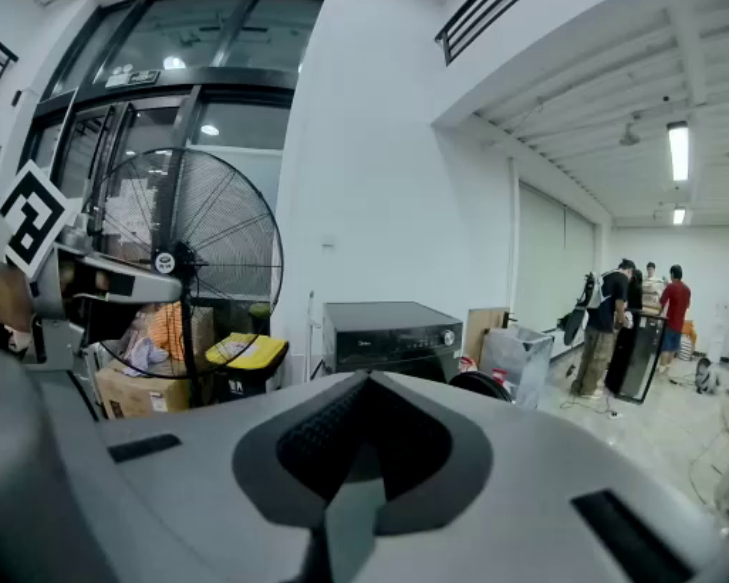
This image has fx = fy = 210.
[request] What's the distance to the point at (493, 275) from the camera position? Roughly is fine.
[reply] 2.0m.
[request] Estimate the distance that separates the point at (560, 306) and the point at (481, 127). Roughly is fine.
[reply] 3.5m.
[request] At what distance from the camera does the point at (274, 161) appear? Roughly is fine.
[reply] 1.5m.
[request] How far does the camera sit from the point at (319, 219)? Roughly is fine.
[reply] 1.4m.
[request] The point at (542, 246) vs the point at (481, 127): is the first one nearer the camera? Write 1 for yes and 0 for no.
[reply] 0
[request] Would you say the point at (486, 137) lies more than 4m from where the camera is? Write 1 for yes and 0 for no.
[reply] 0
[request] please estimate depth for the point at (560, 306)
Roughly is fine.
[reply] 3.1m.
[request] How far apart are the point at (274, 161) and the point at (493, 275) in real space, point to point? Roughly is fine.
[reply] 2.4m.
